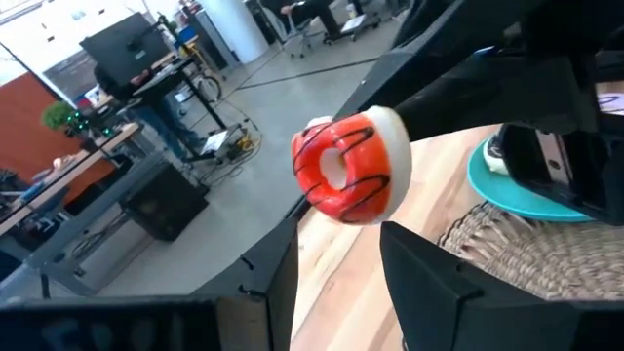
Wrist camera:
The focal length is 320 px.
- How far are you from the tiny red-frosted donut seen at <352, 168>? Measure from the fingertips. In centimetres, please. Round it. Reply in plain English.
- Measured at the fingertips, my distance to the tiny red-frosted donut seen at <352, 168> is 3 cm.
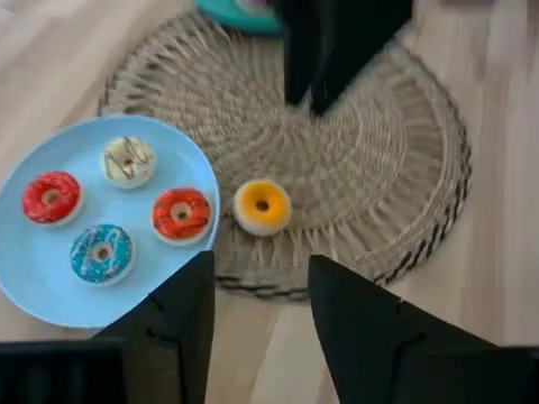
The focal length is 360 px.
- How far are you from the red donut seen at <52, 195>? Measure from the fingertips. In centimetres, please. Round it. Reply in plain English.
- Measured at the fingertips, my distance to the red donut seen at <52, 195> is 26 cm.
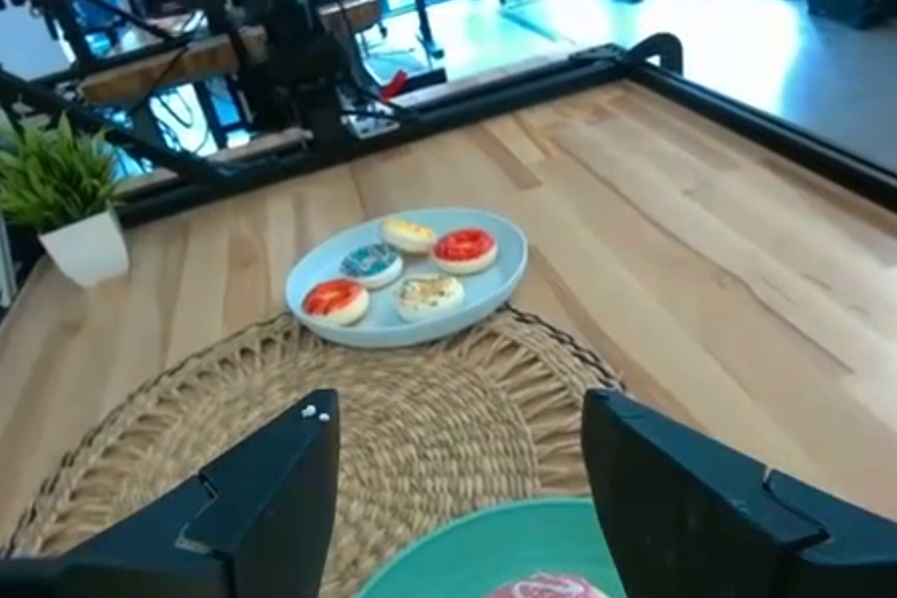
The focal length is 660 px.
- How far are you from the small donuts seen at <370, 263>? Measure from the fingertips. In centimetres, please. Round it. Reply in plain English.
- Measured at the fingertips, my distance to the small donuts seen at <370, 263> is 41 cm.
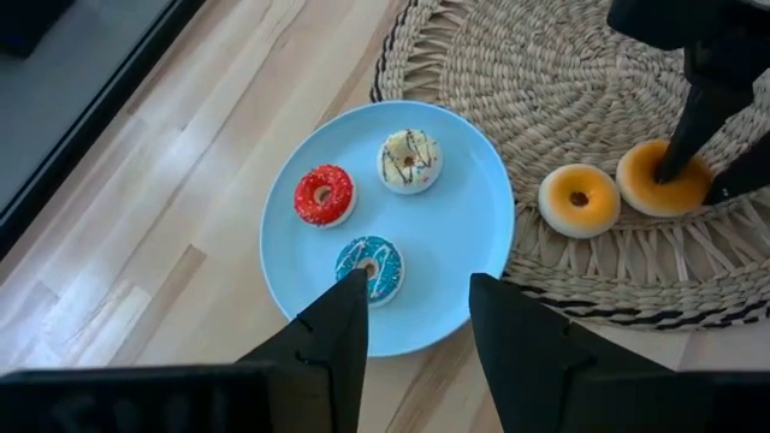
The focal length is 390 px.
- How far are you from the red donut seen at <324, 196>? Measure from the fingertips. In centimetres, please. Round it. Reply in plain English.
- Measured at the fingertips, my distance to the red donut seen at <324, 196> is 21 cm.
